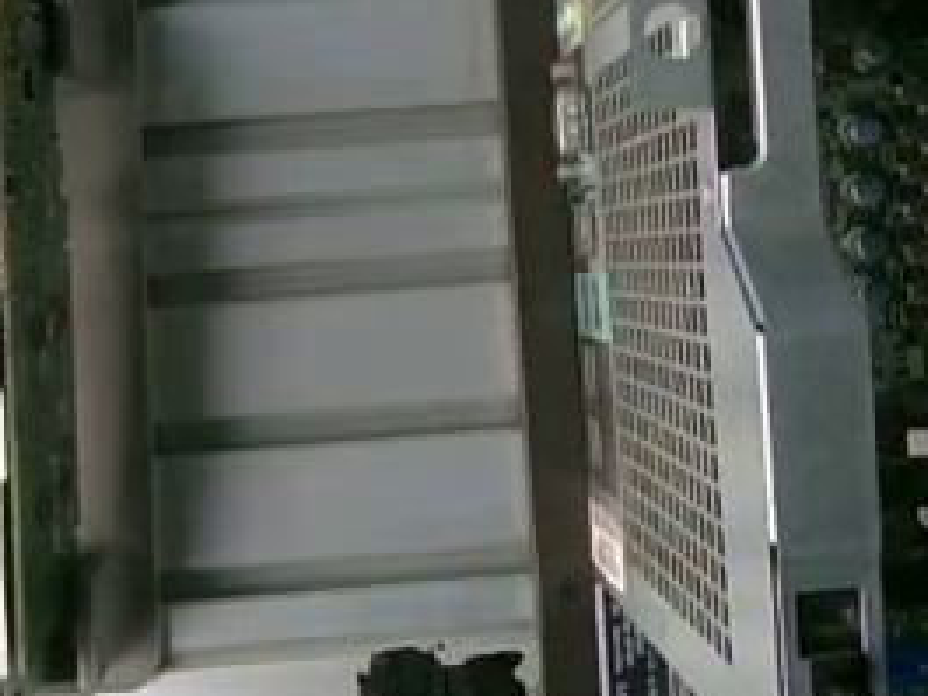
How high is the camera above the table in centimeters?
36.9 centimetres
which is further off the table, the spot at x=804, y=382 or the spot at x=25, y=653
The spot at x=804, y=382
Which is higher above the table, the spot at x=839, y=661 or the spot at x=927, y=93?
The spot at x=839, y=661
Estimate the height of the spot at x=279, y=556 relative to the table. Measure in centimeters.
0.0 centimetres
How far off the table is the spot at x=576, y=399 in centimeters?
1.6 centimetres
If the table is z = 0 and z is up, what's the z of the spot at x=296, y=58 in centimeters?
0.0 centimetres
